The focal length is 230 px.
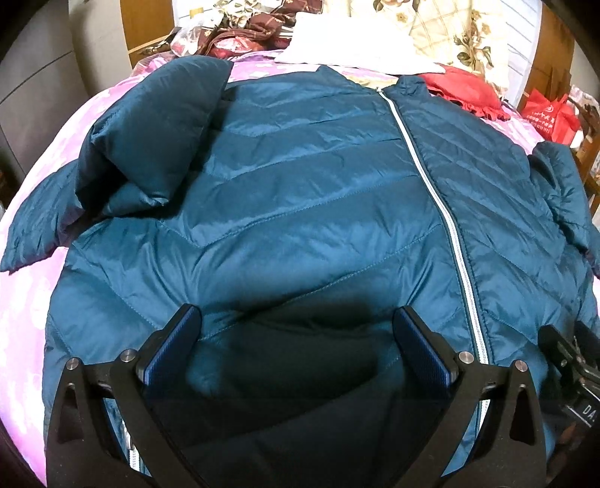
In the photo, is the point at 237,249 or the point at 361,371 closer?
the point at 361,371

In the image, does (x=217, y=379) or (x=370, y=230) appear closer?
(x=217, y=379)

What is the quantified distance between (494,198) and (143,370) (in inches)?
10.41

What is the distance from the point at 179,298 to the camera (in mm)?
104

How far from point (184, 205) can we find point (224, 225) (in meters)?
0.035

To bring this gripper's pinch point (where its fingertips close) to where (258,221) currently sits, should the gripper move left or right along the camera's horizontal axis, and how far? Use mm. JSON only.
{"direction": "left", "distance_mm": 21}

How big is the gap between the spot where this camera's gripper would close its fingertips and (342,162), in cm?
10.6

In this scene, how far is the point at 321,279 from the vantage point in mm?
109

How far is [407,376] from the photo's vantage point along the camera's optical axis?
0.086 meters

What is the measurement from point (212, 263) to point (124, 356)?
0.206 ft

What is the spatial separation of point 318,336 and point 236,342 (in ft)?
0.123

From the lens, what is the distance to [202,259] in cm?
11.2

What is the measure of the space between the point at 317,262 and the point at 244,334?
1.91 inches

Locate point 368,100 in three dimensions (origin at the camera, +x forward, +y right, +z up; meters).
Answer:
(0.231, 0.087, 0.177)

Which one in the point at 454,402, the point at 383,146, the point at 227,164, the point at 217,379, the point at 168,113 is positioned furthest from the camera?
the point at 383,146

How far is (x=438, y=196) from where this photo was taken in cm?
14.9

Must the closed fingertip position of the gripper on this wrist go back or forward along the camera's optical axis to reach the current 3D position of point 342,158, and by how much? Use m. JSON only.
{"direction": "forward", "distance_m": 0.032}

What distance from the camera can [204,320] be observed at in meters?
0.102

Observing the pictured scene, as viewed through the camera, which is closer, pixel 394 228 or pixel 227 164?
pixel 394 228

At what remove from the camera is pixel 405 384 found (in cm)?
8.4

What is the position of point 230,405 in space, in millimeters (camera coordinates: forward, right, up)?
(82, -30, -70)

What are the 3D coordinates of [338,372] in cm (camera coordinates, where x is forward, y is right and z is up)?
(9.1, 1.8, -5.6)

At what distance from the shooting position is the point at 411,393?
7.9cm

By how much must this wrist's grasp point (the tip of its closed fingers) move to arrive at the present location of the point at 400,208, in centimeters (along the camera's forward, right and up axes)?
(0.4, 6.5, 5.9)

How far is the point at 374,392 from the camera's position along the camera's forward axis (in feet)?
0.277

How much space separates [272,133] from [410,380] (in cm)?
20.0

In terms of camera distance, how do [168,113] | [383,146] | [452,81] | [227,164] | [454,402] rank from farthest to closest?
1. [452,81]
2. [383,146]
3. [227,164]
4. [168,113]
5. [454,402]
